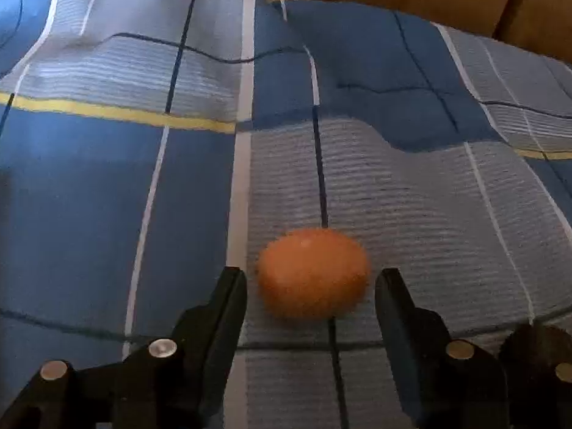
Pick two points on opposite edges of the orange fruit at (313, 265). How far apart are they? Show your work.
Actual size ~ 3.2 cm
Endpoints: (311, 227), (317, 320)
Size in pixels = sqrt((317 - 311)**2 + (320 - 227)**2) = 93 px
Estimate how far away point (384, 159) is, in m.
0.17
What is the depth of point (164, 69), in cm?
18.5
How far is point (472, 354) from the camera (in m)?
0.07
